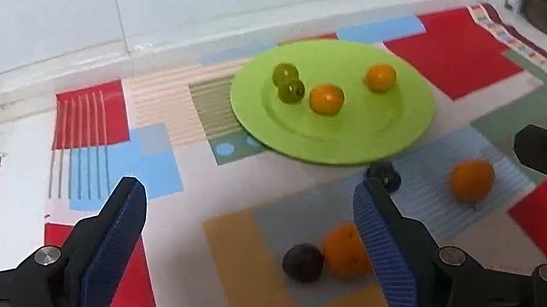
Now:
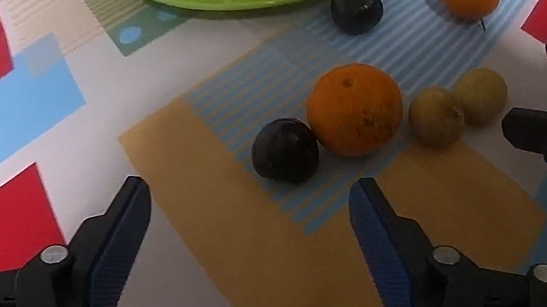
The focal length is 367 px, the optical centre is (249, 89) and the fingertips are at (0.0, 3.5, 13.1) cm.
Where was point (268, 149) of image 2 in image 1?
[293, 259]
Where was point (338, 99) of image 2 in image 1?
[342, 243]
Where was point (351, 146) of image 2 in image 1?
[343, 271]
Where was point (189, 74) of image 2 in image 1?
[259, 193]
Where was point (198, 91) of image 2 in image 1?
[263, 208]
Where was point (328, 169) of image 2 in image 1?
[326, 280]
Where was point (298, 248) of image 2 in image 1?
out of view
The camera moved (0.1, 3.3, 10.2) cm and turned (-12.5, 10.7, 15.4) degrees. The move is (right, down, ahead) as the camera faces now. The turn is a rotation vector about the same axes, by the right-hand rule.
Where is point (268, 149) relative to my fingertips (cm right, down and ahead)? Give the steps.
Same point in image 1: (293, 259)
Lens distortion: too large to triangulate
Estimated depth ~ 14.6 cm
Right of the camera = (x - centre x) * depth / focal length = (268 - 249) * 14.6 / 367 = 0.8 cm
Down from the camera = (y - centre y) * depth / focal length = (149 - 89) * 14.6 / 367 = 2.4 cm
Offset = (right, down, depth) - fingertips = (0.8, 2.4, 14.6) - (0.0, 3.5, 13.1) = (0.8, -1.1, 1.5) cm
Between the fingers? no
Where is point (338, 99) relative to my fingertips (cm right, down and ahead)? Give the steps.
Same point in image 1: (342, 243)
Lens distortion: too large to triangulate
Estimated depth ~ 14.3 cm
Right of the camera = (x - centre x) * depth / focal length = (338 - 249) * 14.3 / 367 = 3.5 cm
Down from the camera = (y - centre y) * depth / focal length = (99 - 89) * 14.3 / 367 = 0.4 cm
Offset = (right, down, depth) - fingertips = (3.5, 0.4, 14.3) - (0.0, 3.5, 13.1) = (3.5, -3.1, 1.2) cm
Between the fingers? no
